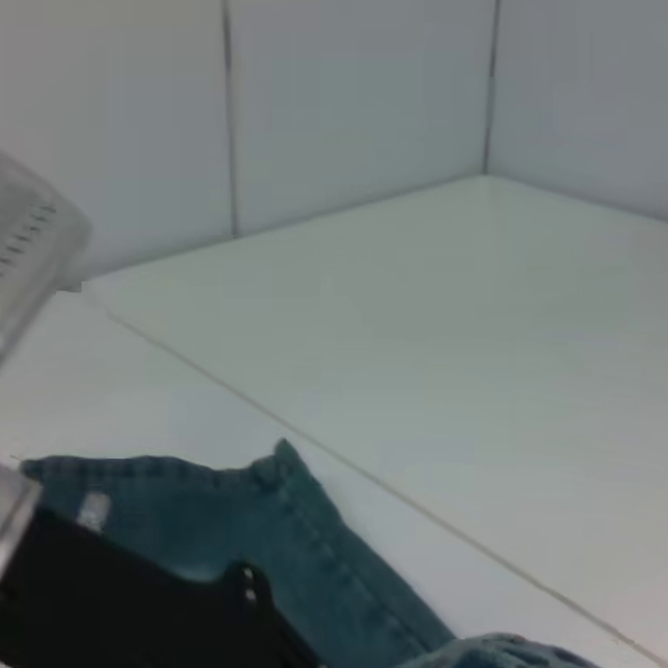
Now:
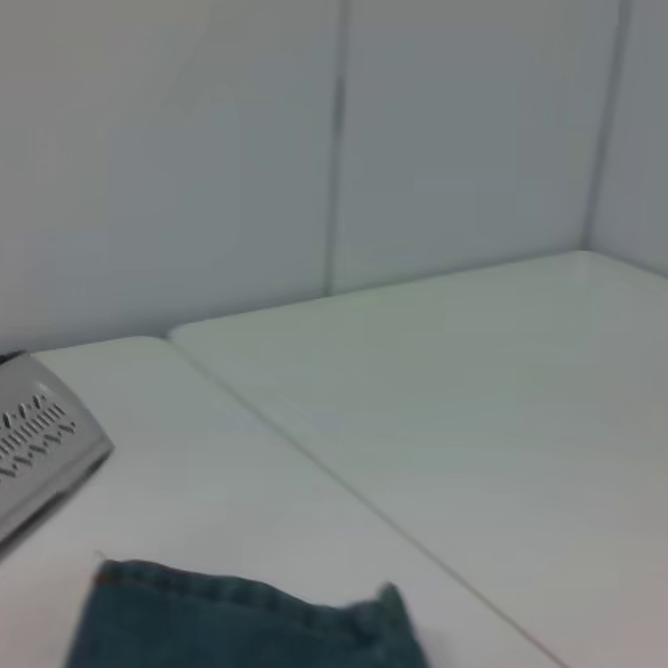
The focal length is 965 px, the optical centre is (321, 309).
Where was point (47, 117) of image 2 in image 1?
out of view
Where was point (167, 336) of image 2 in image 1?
[79, 289]
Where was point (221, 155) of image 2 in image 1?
[111, 105]
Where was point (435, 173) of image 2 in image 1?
[328, 109]
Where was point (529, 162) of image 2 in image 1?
[419, 92]
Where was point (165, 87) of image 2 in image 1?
[46, 39]
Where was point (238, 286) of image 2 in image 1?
[144, 236]
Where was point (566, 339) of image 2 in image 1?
[466, 257]
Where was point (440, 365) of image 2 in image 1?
[346, 291]
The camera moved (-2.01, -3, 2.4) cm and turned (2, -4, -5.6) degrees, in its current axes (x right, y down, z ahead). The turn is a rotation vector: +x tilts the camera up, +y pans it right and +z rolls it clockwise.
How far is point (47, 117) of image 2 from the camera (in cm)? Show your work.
Same point in image 1: out of view, so can't triangulate
Depth ≈ 77.8 cm
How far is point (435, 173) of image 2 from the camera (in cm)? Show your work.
Same point in image 1: (328, 109)
Lens distortion: small
Corrected for the turn = (328, 109) rotated by (-2, 4, 5.6) degrees = (413, 148)
Shift in y = 148 - 173 = -25 px
Pixels from centre = 148 - 309 = -161 px
Depth = (focal length * move down - pixels from centre * move ahead) / shift = (965 * (-3) - (-161) * 2.4) / (-25) = (-2895 - (-386.4)) / (-25) = -2508.6 / (-25) = 100.3 cm
